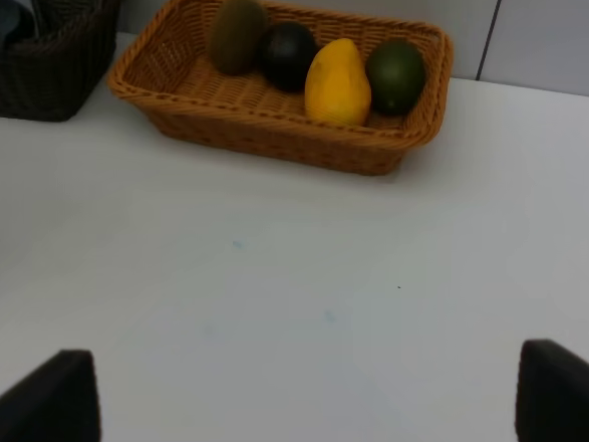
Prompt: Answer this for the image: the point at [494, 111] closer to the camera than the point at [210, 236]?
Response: No.

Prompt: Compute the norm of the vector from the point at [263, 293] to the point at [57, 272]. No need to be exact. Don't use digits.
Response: One hundred sixty-five millimetres.

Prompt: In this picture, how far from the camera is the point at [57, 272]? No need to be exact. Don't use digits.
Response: Four hundred eighty-eight millimetres.

